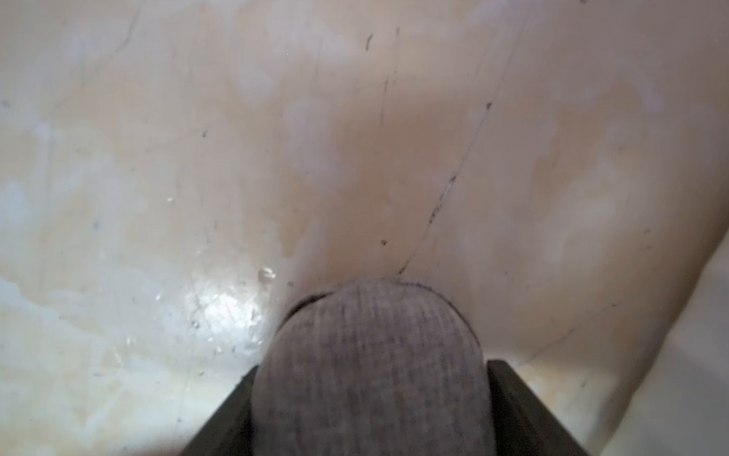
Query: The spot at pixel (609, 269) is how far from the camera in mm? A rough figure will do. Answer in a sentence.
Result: From the viewpoint of this photo, the spot at pixel (609, 269) is 104mm away.
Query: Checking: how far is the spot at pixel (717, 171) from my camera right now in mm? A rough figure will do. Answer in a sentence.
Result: The depth of the spot at pixel (717, 171) is 98mm.
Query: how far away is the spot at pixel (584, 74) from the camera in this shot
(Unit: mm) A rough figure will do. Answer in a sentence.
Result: In camera coordinates, the spot at pixel (584, 74) has a depth of 90mm.
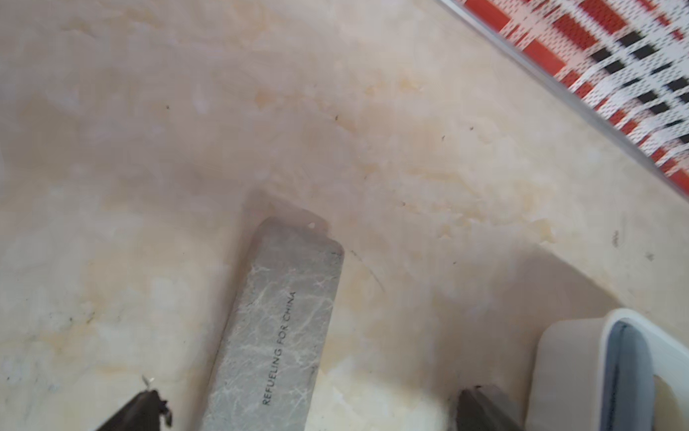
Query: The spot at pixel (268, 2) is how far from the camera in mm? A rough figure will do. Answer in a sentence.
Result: From the viewpoint of this photo, the spot at pixel (268, 2) is 303mm away.
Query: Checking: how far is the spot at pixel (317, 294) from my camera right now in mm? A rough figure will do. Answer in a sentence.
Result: The depth of the spot at pixel (317, 294) is 229mm.
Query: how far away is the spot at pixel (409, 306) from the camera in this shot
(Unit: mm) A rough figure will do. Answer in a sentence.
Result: In camera coordinates, the spot at pixel (409, 306) has a depth of 305mm.
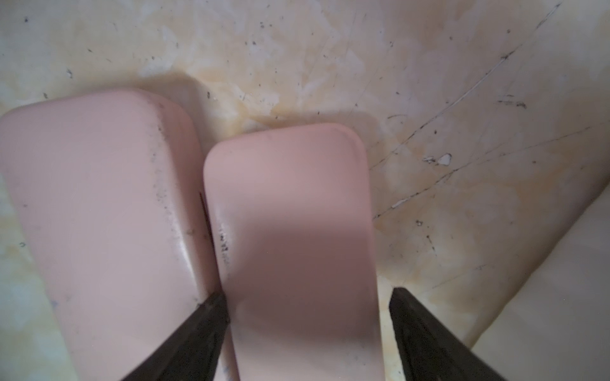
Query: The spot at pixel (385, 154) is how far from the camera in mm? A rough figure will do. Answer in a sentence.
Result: From the viewpoint of this photo, the spot at pixel (385, 154) is 116mm away.
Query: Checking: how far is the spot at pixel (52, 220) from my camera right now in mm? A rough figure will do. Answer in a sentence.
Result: The depth of the spot at pixel (52, 220) is 89mm.
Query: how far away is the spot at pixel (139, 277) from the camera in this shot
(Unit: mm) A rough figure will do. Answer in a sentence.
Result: In camera coordinates, the spot at pixel (139, 277) has a depth of 92mm.
